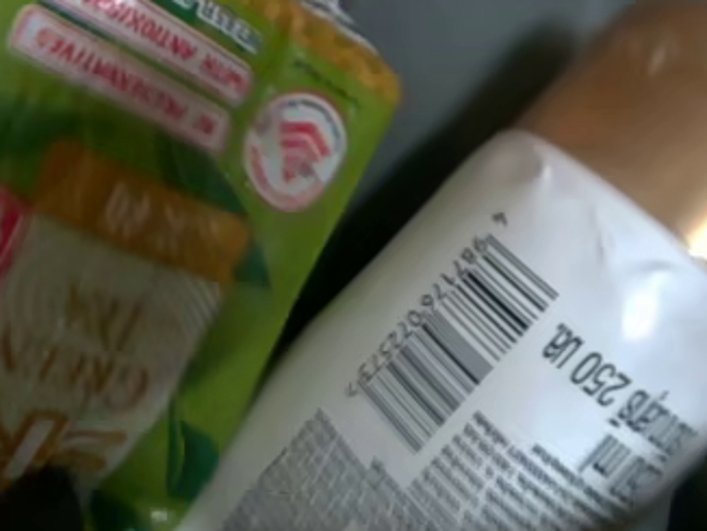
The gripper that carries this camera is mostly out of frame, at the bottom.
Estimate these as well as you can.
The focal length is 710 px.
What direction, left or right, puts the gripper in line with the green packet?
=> Left
